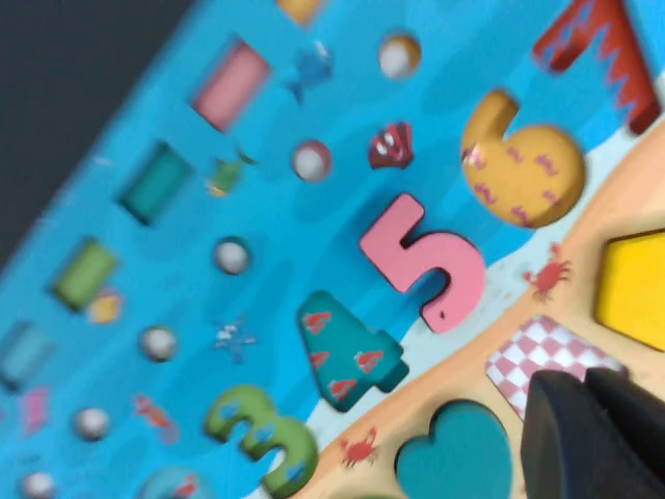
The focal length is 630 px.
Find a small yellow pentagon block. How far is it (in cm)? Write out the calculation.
Position in the image: (631, 291)
Endpoints: (630, 236), (630, 336)
Size in the image = 336 - 236 = 100 px
Physical size ≈ 2.7 cm
Depth = focal length * physical size / size in the image = 630 * 2.7 / 100 = 17.0 cm
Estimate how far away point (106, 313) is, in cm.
19.8
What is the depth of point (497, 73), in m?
0.162
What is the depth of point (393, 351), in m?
0.185
